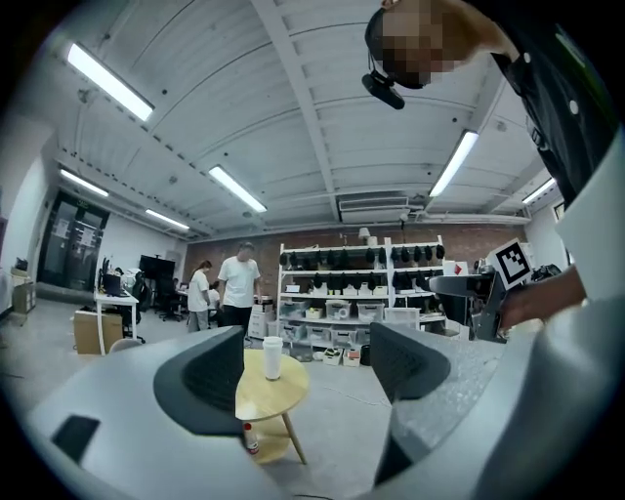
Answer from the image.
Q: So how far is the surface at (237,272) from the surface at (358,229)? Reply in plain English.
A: The direct distance between the surface at (237,272) and the surface at (358,229) works out to 268.7 centimetres.
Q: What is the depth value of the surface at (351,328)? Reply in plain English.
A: The distance from the camera to the surface at (351,328) is 233.8 centimetres.
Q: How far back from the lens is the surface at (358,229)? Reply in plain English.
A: In camera coordinates, the surface at (358,229) has a depth of 335.1 centimetres.
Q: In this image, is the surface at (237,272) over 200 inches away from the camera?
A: no
